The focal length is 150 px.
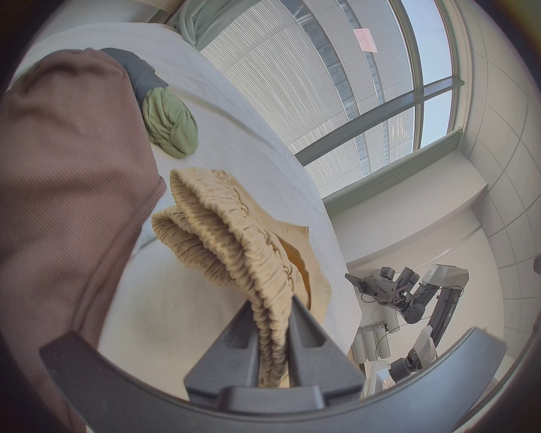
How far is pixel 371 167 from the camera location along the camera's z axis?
5.547 feet

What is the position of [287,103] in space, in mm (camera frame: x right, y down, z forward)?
(147, -952, 1035)

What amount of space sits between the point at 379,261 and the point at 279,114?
102.12 inches

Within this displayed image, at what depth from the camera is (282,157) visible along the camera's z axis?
2.585 feet

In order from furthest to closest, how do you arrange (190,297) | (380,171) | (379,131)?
(380,171)
(379,131)
(190,297)

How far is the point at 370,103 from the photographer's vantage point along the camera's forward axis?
1.04 meters

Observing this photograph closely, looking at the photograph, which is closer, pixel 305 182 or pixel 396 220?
pixel 305 182

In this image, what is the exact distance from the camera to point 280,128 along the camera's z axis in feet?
4.05

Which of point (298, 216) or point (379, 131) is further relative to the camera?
point (379, 131)

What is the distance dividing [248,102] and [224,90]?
12.40 inches

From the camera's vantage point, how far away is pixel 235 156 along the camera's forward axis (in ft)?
1.11

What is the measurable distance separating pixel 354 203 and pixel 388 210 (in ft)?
1.64

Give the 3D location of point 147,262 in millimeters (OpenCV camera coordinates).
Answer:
(-118, 44, 112)

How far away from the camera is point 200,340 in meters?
0.11

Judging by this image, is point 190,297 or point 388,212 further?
point 388,212

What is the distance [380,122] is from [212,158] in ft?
5.49

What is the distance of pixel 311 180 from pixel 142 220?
1556 mm

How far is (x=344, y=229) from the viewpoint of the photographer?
2.01m

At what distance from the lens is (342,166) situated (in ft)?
5.42

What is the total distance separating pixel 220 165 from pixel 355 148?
5.677 ft

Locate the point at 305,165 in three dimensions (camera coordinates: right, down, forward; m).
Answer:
(0.375, -0.548, 1.482)

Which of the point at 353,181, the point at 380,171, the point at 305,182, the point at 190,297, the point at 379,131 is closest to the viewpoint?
the point at 190,297

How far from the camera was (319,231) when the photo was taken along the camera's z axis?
71.5cm
